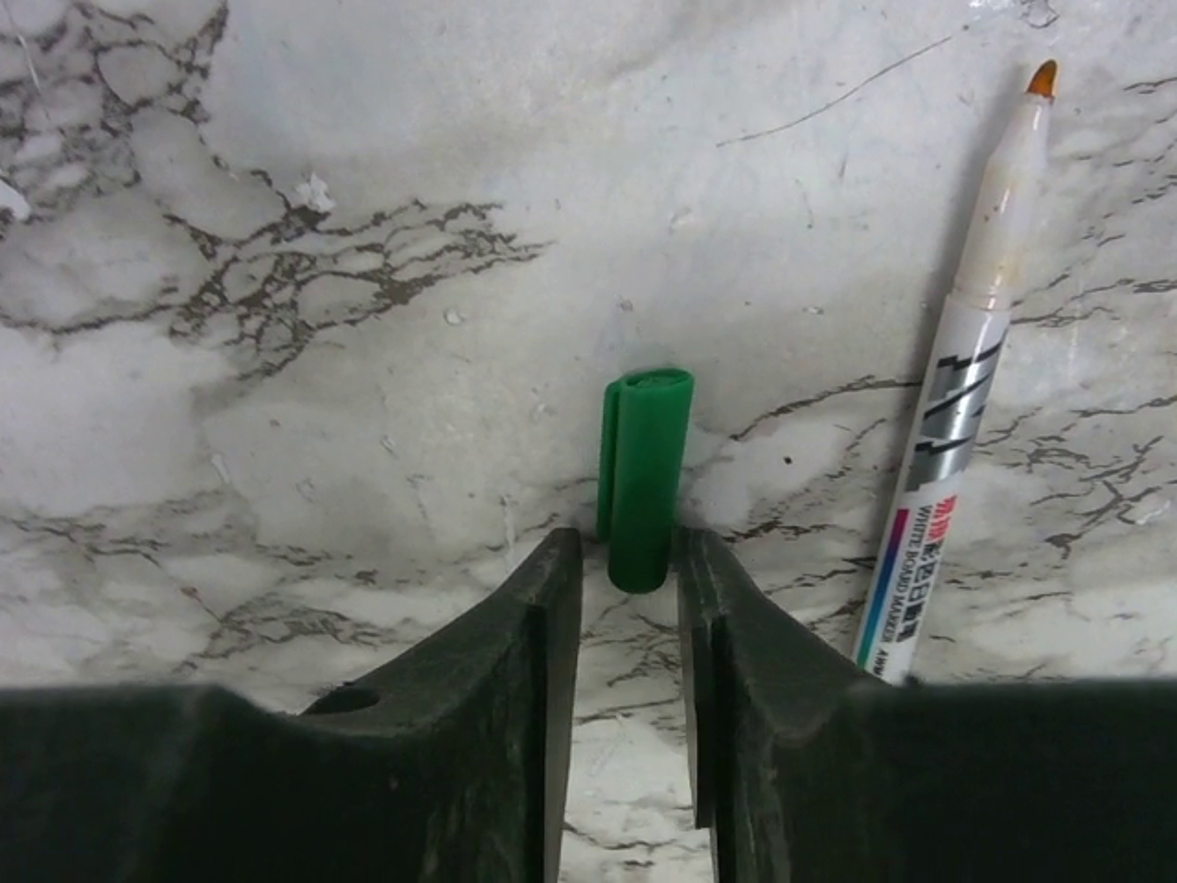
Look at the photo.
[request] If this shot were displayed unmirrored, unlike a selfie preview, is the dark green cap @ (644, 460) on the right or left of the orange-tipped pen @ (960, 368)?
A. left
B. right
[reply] A
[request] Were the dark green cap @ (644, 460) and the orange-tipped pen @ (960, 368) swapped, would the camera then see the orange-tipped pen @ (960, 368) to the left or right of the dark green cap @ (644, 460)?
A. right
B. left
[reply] B
